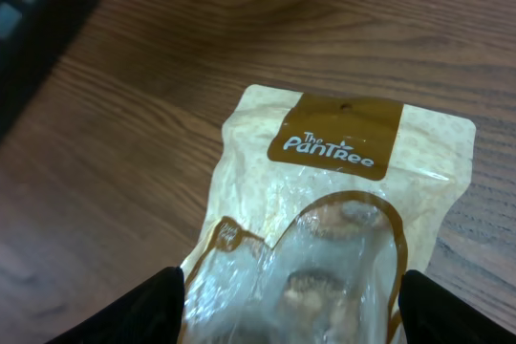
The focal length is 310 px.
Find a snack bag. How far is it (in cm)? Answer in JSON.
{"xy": [342, 175], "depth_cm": 16.7}
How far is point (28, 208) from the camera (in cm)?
25.5
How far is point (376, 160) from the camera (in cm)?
17.4
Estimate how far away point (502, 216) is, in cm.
16.9
